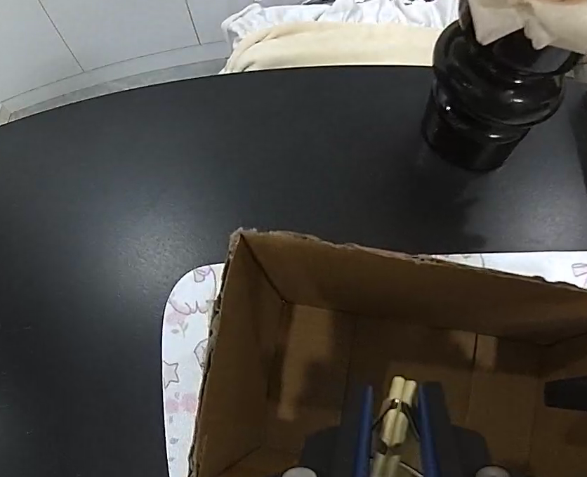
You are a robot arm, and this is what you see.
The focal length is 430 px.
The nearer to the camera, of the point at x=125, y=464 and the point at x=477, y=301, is the point at x=477, y=301.
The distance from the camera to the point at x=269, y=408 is 26.7 cm.
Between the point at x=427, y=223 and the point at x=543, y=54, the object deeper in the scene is the point at x=427, y=223.
